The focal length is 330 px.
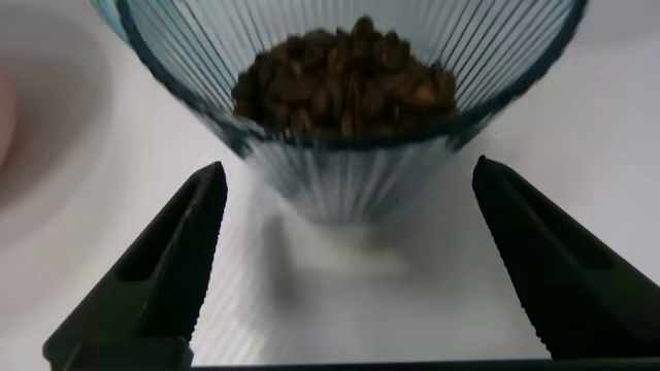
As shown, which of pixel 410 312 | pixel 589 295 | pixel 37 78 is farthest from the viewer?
pixel 37 78

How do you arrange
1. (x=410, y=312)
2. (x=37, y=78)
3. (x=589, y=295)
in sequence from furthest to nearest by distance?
1. (x=37, y=78)
2. (x=410, y=312)
3. (x=589, y=295)

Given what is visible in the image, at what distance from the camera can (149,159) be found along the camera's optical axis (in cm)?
16.5

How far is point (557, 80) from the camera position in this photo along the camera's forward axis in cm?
16.5

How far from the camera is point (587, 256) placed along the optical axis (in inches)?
3.07

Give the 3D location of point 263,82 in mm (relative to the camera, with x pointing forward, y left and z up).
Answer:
(123, 22, 37)

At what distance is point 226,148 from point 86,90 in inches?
3.55

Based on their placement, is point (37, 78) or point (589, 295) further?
point (37, 78)

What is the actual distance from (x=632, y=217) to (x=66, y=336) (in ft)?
0.661

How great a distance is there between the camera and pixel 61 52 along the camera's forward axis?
190 mm

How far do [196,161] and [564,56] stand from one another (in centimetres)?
19.4

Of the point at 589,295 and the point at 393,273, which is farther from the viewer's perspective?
the point at 393,273

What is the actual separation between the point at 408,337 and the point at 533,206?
7.4 centimetres

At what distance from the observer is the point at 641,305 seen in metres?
0.066

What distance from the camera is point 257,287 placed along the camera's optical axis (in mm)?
144

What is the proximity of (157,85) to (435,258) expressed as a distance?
16.6 centimetres

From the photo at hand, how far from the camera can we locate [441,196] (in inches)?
5.96

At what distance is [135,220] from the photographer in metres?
0.156

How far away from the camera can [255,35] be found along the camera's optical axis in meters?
0.129

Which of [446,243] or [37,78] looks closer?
[446,243]

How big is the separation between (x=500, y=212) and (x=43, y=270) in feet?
0.631

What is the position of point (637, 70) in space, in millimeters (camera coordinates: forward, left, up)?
(164, -156, 57)

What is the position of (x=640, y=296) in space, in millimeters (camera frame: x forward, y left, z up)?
(68, -65, -23)
